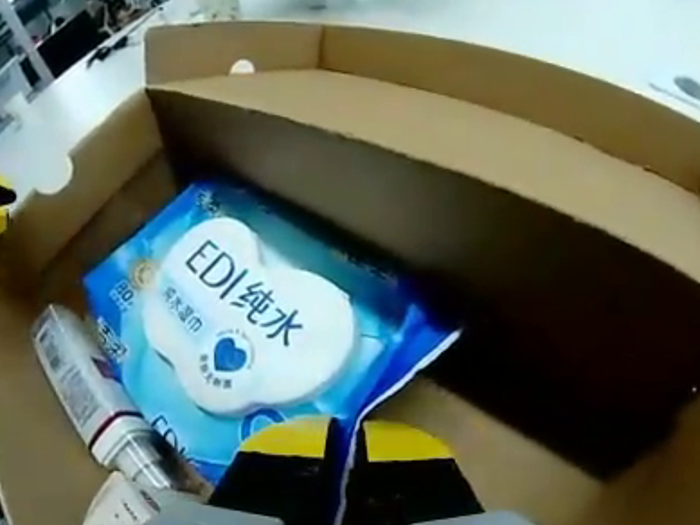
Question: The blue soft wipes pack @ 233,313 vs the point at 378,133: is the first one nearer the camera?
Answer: No

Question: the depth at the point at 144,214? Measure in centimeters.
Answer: Estimated at 21.6 centimeters.

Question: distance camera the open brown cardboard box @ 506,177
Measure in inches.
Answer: Somewhere near 3.4 inches.

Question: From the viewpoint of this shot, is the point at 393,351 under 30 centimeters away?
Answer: Yes

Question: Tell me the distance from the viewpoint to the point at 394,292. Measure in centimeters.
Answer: 13.3 centimeters.

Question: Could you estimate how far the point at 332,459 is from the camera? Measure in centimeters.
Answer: The camera is 8.8 centimeters from the point at 332,459.

